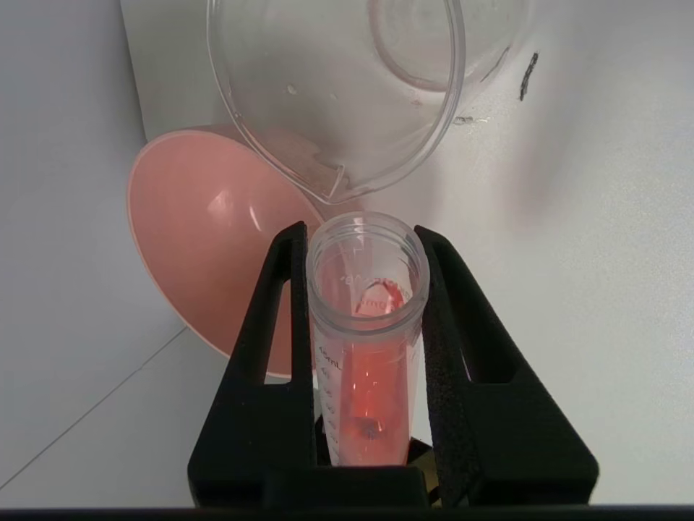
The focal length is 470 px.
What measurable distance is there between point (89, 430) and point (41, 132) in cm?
25.1

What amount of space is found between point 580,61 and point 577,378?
0.17 m

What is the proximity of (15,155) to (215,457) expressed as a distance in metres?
0.27

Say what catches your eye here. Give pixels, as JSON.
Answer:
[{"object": "clear beaker", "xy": [341, 95]}]

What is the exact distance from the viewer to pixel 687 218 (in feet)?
0.68

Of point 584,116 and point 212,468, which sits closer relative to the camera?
point 212,468

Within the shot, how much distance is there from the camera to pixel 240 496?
0.07 m

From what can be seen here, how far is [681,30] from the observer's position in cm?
17.5

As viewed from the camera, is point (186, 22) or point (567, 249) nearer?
point (567, 249)

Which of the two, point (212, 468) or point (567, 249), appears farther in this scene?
point (567, 249)

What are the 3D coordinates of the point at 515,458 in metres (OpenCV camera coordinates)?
(0.024, 0.028, 0.067)

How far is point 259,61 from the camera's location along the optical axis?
26.1 centimetres

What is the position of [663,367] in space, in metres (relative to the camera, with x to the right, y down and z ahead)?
(0.163, 0.055, 0.248)

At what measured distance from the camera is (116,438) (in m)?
0.41

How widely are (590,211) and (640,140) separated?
38mm

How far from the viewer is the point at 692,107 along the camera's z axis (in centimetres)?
18.6

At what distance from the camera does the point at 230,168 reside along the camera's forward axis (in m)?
0.28

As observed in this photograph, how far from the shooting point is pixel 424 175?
10.04 inches
